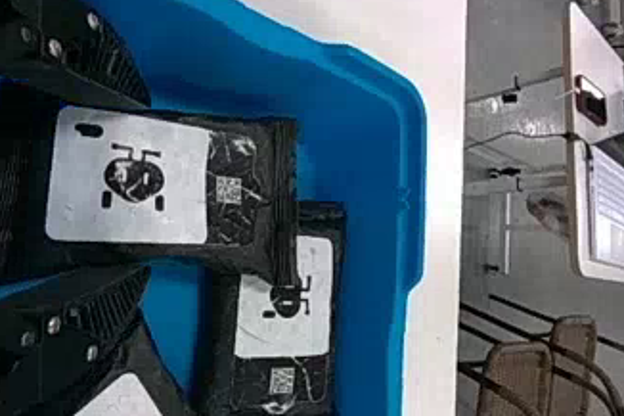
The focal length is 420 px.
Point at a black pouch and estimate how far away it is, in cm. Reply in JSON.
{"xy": [268, 372], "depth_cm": 22.2}
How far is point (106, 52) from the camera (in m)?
0.15
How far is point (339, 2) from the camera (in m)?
0.33
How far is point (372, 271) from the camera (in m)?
0.25
